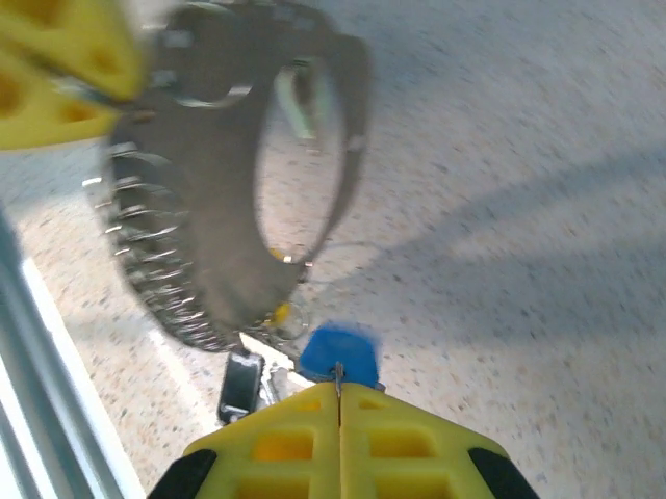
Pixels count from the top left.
Q1. From where the camera is, is the spot at (75,451) the more distant one compared to the spot at (260,247)? (Y/N)
A1. Y

Q2. The spot at (489,376) — depth? Measure in cm.
A2. 21.3

Q3. How far away does the spot at (392,133) sit from the point where this was shot? Measure in cm.
A3. 26.4

Q4. distance from camera to the spot at (264,99)? Measure in cm.
A4. 11.8

Q5. Quick one: depth of the spot at (640,115)? Measure in cm.
A5. 23.9

Q6. For this image, determine the depth of the spot at (71,350). Measure in cm.
A6. 26.0

Q7. Please give distance of the spot at (260,247) from the spot at (392,133). Measure in cm.
A7. 14.6

